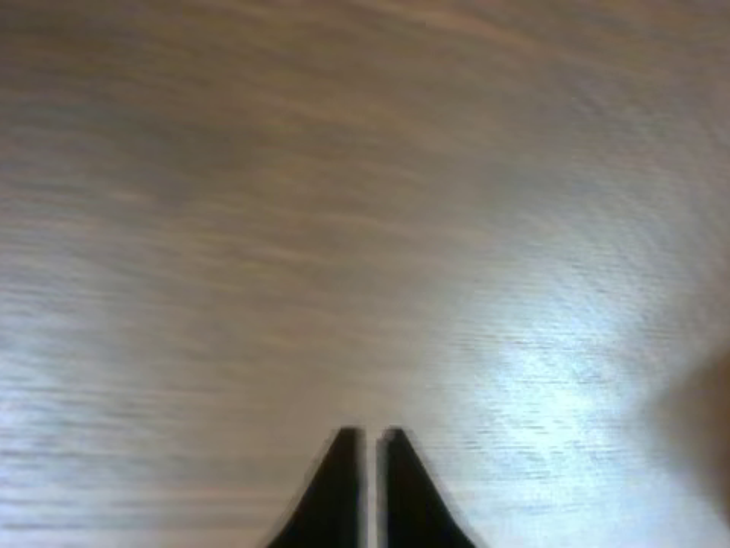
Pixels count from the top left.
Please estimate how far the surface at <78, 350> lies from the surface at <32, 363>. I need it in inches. Roughly 0.5in in a straight line.
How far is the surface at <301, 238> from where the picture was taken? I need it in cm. Looks like 12.8cm.
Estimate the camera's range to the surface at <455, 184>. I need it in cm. Maybe 12.5cm.
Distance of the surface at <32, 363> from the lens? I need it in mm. About 136mm from the camera.
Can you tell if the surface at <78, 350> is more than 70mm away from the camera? Yes
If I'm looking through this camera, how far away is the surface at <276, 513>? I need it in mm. Roughly 173mm.
